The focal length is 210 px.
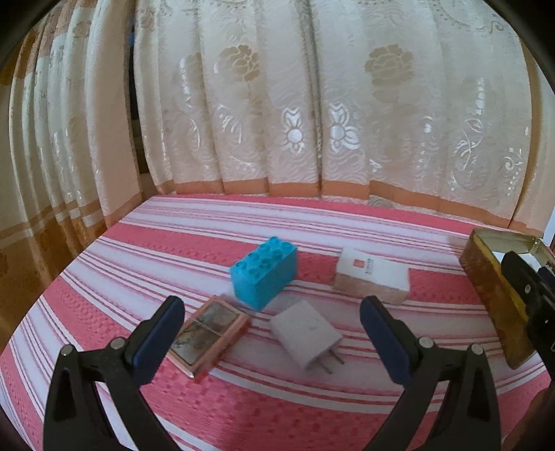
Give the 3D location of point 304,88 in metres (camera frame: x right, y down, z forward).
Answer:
(0.050, -0.227, 0.264)

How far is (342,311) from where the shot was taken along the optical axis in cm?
18.1

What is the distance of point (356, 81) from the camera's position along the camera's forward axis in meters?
0.234

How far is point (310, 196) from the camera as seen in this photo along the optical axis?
1.262 feet

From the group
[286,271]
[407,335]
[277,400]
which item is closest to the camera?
[407,335]

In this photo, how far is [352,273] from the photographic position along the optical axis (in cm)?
18.5

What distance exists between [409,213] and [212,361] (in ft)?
1.274

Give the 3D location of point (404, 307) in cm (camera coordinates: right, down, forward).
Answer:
(13.4, 7.1, 17.4)

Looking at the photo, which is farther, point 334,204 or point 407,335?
point 334,204

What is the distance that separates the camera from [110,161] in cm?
31.5

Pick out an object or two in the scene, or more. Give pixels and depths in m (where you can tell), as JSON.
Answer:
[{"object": "white plug charger", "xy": [305, 333], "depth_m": 0.144}, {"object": "framed tile", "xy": [208, 330], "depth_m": 0.152}, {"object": "gold tin", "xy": [493, 288]}, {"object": "cream curtain", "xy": [312, 104], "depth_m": 0.281}, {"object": "white box", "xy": [373, 274], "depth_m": 0.181}, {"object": "blue toy brick", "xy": [265, 276], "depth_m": 0.177}]

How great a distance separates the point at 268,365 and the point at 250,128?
355 millimetres

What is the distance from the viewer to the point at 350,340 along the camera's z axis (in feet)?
0.509

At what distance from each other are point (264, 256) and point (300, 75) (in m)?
0.272

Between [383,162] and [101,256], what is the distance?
51.5 cm

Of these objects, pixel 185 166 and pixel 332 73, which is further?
pixel 185 166

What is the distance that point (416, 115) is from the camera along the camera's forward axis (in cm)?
24.5

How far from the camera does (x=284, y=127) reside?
1.034 ft
